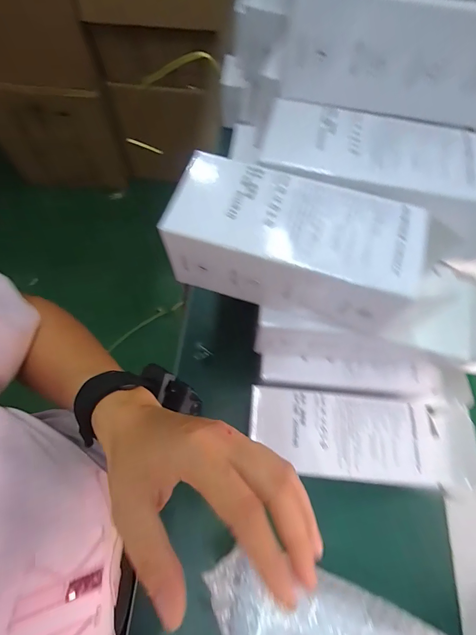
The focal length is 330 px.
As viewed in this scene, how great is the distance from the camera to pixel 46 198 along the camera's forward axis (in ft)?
4.722

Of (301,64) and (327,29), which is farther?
(301,64)

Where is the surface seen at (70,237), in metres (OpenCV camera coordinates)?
(-0.754, -0.360, 1.482)

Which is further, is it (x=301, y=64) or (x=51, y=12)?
(x=51, y=12)

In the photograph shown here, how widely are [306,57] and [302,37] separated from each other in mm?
12

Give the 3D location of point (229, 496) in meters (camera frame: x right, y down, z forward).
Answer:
(-0.005, 0.093, 0.172)

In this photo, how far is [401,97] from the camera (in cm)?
23.7

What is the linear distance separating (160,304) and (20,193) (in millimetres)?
825

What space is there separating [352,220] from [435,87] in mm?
115

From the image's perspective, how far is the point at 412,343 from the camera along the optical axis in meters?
0.248

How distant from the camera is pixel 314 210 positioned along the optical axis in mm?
215

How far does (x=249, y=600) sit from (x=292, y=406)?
147 mm

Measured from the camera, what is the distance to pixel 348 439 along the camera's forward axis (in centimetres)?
29.3

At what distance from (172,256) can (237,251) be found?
5.9 centimetres

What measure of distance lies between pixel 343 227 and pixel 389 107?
0.376 ft

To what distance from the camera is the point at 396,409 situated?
0.999 feet

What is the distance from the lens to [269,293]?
244 millimetres

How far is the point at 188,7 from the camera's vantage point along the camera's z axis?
1.198m

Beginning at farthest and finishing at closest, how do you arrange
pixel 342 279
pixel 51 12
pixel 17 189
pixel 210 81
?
pixel 17 189 > pixel 51 12 > pixel 210 81 > pixel 342 279

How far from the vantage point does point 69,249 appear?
1.489m

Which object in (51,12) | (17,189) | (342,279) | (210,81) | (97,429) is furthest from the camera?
(17,189)

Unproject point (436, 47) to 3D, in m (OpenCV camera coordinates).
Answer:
(0.123, -0.168, 0.205)
